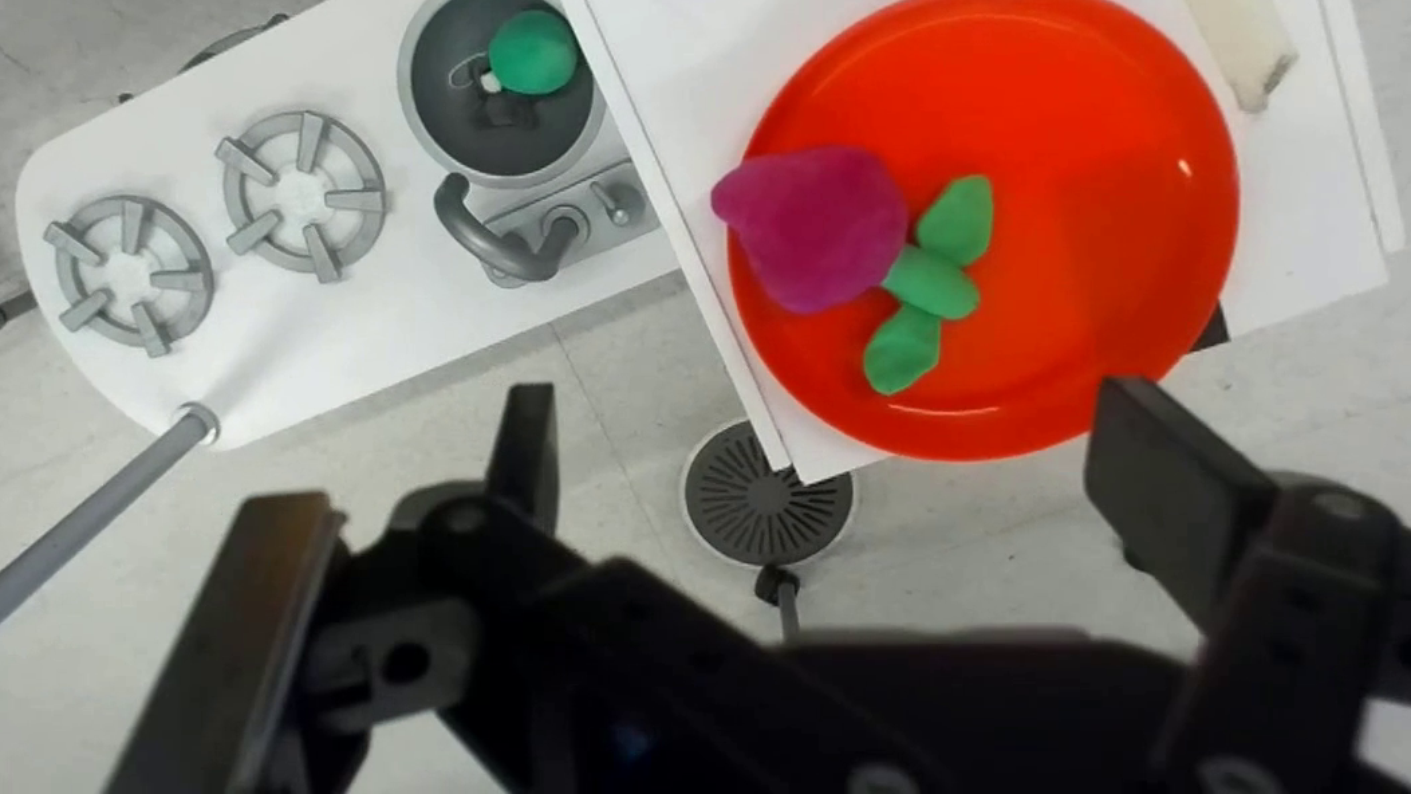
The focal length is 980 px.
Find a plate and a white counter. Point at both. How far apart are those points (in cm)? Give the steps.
Plate: pixel (1080, 110), depth ≈ 36.4 cm
White counter: pixel (409, 298), depth ≈ 82.6 cm
Offset in the image plane ≈ 36.7 cm
Depth offset = 82.6 − 36.4 = 46.2 cm
Straight-line distance = √(offset in the image plane² + depth offset²) = √(36.7² + 46.2²) = 59.0 cm
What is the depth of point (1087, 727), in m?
0.085
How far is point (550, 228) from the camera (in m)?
0.771
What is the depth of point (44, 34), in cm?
123.5
